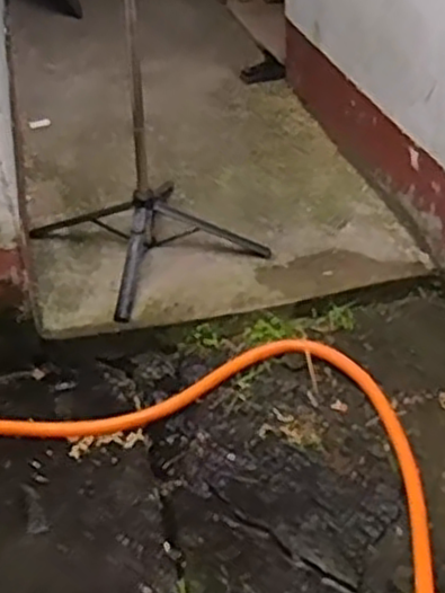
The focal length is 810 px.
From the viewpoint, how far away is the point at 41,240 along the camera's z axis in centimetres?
152.9

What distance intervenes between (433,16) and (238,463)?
2.571ft

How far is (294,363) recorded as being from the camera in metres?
1.323

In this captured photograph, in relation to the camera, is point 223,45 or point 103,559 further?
point 223,45

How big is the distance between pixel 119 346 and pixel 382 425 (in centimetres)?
44.4

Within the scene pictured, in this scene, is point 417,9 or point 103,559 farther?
point 417,9

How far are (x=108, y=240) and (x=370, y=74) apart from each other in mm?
613

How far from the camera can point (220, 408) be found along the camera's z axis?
1261 mm

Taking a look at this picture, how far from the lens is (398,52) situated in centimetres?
143.9

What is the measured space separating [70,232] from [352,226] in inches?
21.51

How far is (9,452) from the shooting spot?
119.3 cm

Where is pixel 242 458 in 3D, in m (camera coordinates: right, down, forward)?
(0.028, 0.228, 1.179)

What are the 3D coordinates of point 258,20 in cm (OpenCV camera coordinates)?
(11.8, -89.7, 255.6)

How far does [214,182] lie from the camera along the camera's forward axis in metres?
1.712

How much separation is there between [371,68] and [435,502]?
855 millimetres

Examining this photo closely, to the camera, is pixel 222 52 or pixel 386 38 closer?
pixel 386 38

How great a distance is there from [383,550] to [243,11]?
2.053 metres

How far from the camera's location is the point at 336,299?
1417 millimetres

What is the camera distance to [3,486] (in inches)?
45.31

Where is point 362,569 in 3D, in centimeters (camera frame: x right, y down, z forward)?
(17.3, 33.6, 104.4)

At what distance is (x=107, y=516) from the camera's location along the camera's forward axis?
110.9 cm

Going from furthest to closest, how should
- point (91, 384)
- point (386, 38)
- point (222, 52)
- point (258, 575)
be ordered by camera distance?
1. point (222, 52)
2. point (386, 38)
3. point (91, 384)
4. point (258, 575)

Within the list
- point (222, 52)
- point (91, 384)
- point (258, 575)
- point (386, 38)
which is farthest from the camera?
point (222, 52)
